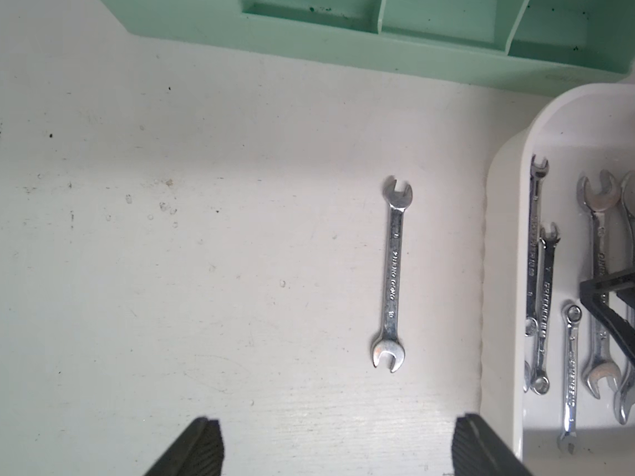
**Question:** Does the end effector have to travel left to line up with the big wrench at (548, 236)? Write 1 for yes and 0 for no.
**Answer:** 0

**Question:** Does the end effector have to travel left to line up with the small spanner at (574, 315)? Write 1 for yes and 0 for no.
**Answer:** 0

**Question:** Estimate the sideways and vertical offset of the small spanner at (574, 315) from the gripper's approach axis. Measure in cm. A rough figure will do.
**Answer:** right by 17, down by 9

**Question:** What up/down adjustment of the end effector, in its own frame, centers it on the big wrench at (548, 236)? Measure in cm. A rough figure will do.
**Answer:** down by 4

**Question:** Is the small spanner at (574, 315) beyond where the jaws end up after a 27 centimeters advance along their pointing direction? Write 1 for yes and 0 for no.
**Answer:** 0

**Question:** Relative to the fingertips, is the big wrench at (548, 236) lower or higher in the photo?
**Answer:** higher

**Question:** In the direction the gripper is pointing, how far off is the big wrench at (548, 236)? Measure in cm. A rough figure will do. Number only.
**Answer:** 17

